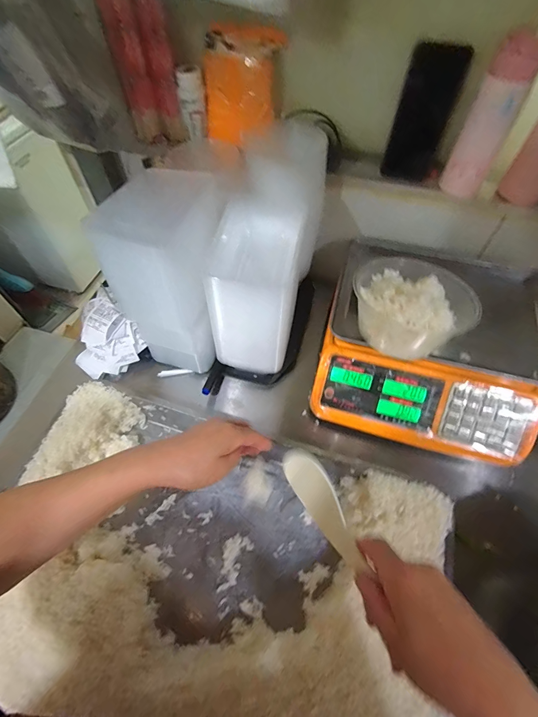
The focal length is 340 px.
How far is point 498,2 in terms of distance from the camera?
17.18 inches

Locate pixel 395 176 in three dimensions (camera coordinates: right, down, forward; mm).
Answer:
(214, -308, 571)

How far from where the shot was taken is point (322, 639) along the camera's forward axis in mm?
380

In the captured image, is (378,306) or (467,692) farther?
(378,306)

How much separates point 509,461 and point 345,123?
0.604m

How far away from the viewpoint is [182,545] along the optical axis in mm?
475

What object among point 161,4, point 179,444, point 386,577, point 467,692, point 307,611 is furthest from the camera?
point 161,4

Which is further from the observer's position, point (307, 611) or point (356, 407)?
point (356, 407)

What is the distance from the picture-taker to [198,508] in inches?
19.79

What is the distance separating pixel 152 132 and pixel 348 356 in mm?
524

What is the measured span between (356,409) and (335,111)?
1.611 ft

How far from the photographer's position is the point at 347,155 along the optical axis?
1.964 feet

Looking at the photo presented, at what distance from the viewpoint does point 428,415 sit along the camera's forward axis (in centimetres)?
52.8

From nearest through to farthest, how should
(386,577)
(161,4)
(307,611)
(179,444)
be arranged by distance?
(386,577)
(179,444)
(307,611)
(161,4)

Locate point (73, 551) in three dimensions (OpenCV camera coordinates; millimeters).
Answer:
(-258, 254, 445)

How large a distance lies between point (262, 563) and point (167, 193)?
512 mm

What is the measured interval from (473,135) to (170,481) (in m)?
0.601

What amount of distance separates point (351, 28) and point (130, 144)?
384 mm

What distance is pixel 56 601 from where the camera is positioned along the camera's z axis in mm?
396

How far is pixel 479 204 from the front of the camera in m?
0.568

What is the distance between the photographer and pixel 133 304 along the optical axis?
1.590 feet

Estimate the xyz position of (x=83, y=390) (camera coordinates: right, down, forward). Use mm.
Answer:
(-295, 50, 537)

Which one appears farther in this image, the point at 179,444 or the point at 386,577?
the point at 179,444
